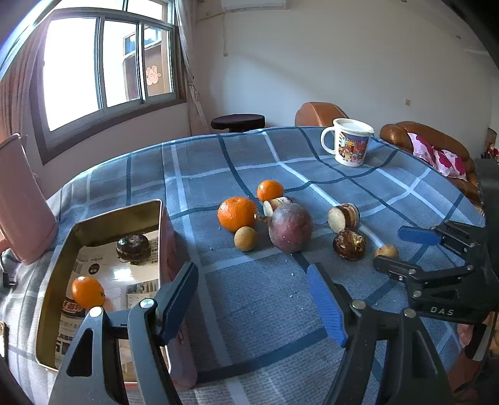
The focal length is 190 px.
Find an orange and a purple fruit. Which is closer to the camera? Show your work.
Orange: at (236, 211), depth: about 21.8 cm
Purple fruit: at (290, 224), depth: about 18.0 cm
Depths: 18.0 < 21.8
Answer: purple fruit
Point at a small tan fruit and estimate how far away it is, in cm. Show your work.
Pixel: (246, 236)
Edge pixels: (245, 226), (245, 251)
Apparent size = 251 - 226 = 25 px
Actual size: about 2.7 cm
Depth = focal length * actual size / apparent size = 190 * 2.7 / 25 = 20.5 cm
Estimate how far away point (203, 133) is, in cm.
228.6
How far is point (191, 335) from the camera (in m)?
0.131
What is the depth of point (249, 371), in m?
0.107
